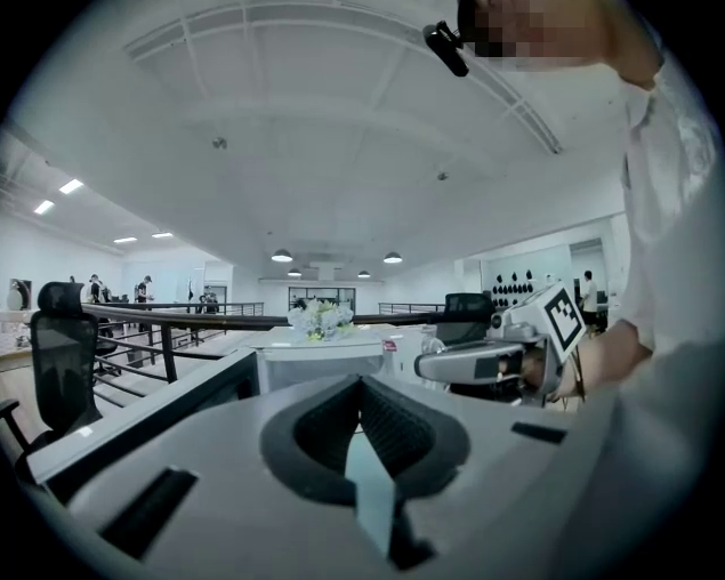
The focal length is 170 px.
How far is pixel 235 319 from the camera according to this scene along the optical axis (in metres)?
0.789

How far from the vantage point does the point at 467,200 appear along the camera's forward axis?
342.5 cm

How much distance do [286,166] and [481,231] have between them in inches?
166.44

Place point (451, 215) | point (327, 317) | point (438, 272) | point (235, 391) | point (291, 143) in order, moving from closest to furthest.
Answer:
point (235, 391), point (327, 317), point (291, 143), point (451, 215), point (438, 272)

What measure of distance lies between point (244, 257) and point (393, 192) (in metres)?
4.622

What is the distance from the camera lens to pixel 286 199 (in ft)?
11.746

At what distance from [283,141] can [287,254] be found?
244.9 cm

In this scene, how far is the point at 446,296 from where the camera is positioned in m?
0.977

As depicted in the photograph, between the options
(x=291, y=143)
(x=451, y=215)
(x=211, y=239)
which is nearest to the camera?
(x=291, y=143)

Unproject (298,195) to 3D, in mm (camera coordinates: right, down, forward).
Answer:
(-1463, -2161, 3520)

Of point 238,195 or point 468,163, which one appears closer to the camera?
point 468,163

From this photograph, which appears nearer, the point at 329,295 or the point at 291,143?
the point at 291,143

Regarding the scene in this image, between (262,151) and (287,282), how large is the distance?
19.924ft

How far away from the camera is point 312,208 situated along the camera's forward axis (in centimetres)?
404.8

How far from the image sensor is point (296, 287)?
7742mm

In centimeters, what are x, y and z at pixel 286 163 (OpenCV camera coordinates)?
(-138.4, -228.8, 255.3)

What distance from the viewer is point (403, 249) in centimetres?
614.2

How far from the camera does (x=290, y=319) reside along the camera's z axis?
399mm

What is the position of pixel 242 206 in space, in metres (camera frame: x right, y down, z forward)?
(-3.010, -2.112, 3.561)

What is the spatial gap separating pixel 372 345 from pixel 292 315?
8.01 inches

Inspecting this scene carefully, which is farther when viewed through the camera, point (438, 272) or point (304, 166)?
point (438, 272)

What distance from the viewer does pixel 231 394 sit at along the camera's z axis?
209mm

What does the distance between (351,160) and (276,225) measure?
3050 mm
